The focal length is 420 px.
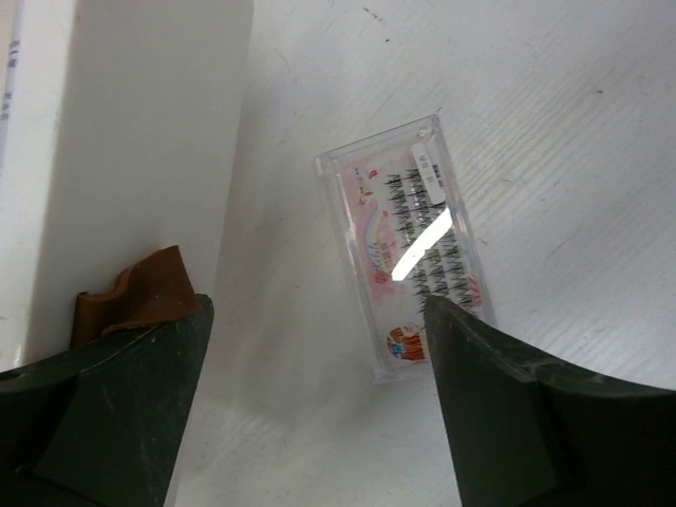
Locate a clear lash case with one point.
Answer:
(407, 248)

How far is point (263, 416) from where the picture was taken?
0.231 meters

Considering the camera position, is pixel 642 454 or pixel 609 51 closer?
pixel 642 454

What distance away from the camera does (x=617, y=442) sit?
52mm

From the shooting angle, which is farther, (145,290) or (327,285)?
(327,285)

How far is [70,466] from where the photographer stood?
0.074 metres

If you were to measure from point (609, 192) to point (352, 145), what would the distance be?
0.120 m

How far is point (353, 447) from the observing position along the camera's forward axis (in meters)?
0.216

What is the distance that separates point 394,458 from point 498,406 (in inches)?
5.63

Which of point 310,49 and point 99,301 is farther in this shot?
point 310,49

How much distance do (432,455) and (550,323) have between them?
0.281ft

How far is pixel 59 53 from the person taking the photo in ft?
0.279

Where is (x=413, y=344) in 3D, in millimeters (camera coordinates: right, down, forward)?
(41, 43, 205)

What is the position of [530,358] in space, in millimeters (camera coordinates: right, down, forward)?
(42, 21, 86)

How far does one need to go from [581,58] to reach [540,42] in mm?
19

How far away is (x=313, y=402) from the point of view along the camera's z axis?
0.222 meters

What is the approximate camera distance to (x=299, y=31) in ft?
0.733

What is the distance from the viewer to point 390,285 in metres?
0.209
